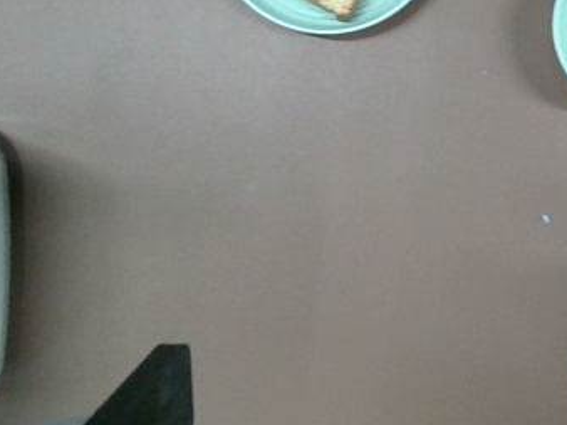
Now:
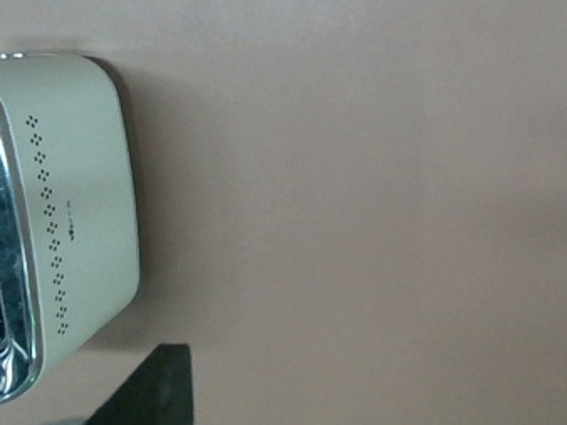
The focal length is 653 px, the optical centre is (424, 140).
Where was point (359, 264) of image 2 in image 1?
[240, 377]
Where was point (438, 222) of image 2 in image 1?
[328, 340]
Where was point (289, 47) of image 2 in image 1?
[190, 139]
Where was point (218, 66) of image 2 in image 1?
[116, 151]
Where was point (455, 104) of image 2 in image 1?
[356, 216]
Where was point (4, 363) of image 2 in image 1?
out of view
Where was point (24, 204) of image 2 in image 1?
out of view
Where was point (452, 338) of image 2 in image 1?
out of view
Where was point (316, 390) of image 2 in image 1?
out of view
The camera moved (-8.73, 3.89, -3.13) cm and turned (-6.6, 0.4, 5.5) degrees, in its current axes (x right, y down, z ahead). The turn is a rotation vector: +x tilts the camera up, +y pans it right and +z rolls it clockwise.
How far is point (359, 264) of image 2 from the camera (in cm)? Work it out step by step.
Same point in image 1: (240, 377)
Lens distortion: small
Without the rotation = (240, 377) rotated by (6.6, -0.4, -5.5) degrees = (261, 311)
Disparity in x = 261 − 359 = -98 px
Pixels from centre = 261 − 424 = -163 px
Depth = (focal length × move right − pixels from centre × move ahead) ÷ disparity = (653 × (-8.73) − (-163) × (-3.13)) ÷ (-98) = (-5700.69 − 510.19) ÷ (-98) = -6210.88 ÷ (-98) = 63.4 cm
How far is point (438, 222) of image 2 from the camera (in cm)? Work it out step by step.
Same point in image 1: (328, 340)
Lens distortion: small
Without the rotation = (328, 340) rotated by (6.6, -0.4, -5.5) degrees = (342, 269)
Disparity in x = 342 − 438 = -96 px
Pixels from centre = 342 − 424 = -82 px
Depth = (focal length × move right − pixels from centre × move ahead) ÷ disparity = (653 × (-8.73) − (-82) × (-3.13)) ÷ (-96) = (-5700.69 − 256.66) ÷ (-96) = -5957.35 ÷ (-96) = 62.1 cm
